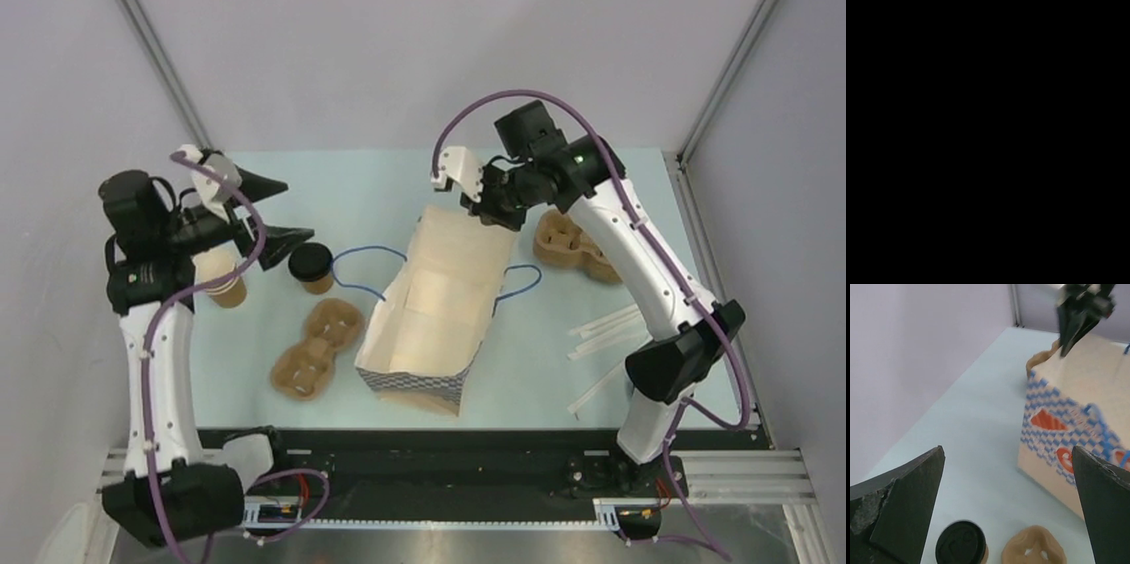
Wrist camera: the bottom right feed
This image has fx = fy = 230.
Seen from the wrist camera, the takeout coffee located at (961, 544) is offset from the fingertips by 7.9 cm to the left.
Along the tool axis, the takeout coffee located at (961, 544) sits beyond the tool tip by 0.7 cm.
